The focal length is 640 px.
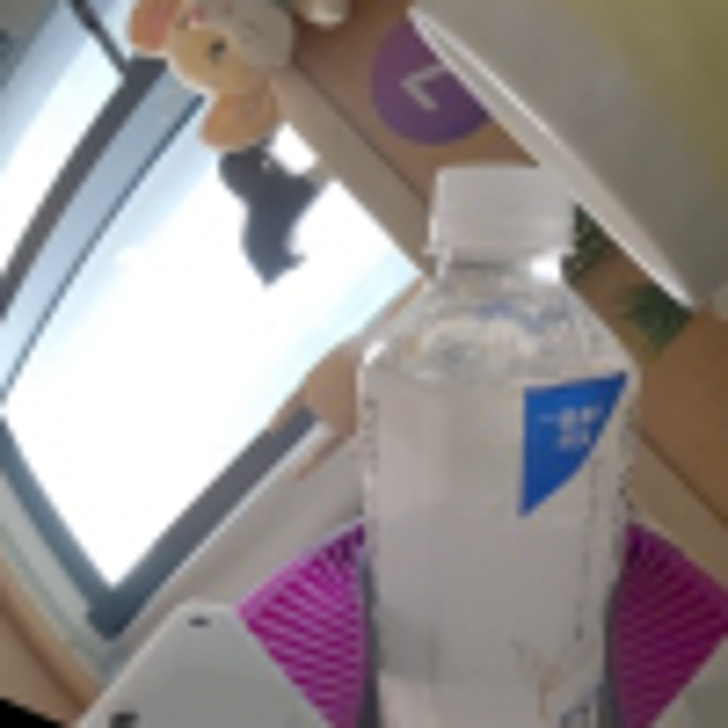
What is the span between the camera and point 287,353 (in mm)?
1230

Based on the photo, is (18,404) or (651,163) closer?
(651,163)

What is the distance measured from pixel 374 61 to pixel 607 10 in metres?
0.456

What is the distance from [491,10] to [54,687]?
1.715 meters

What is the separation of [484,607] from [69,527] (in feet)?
5.858

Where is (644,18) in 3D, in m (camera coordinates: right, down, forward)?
(0.044, -0.056, 0.085)

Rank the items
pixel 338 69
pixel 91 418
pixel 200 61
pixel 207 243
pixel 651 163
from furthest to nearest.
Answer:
pixel 91 418
pixel 207 243
pixel 338 69
pixel 200 61
pixel 651 163

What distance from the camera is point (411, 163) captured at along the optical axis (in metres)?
0.501

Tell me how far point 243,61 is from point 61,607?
1553 mm

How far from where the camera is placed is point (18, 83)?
59.38 inches

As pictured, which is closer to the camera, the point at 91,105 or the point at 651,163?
the point at 651,163

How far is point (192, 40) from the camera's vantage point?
0.463 m

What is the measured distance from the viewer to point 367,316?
3.750 feet

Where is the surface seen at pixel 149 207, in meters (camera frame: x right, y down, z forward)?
(-0.507, -0.340, 1.386)

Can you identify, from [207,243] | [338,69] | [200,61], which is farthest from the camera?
[207,243]

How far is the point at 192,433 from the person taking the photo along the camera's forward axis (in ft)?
4.458

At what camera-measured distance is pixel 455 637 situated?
0.108 metres

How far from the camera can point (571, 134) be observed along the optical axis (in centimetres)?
9.1

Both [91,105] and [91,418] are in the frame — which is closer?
[91,105]

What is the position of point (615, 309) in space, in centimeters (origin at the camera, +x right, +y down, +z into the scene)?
(19.2, -3.9, 46.2)

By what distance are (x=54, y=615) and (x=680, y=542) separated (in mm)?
1550

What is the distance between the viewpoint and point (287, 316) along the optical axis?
1.226 meters

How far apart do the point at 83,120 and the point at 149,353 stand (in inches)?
23.29
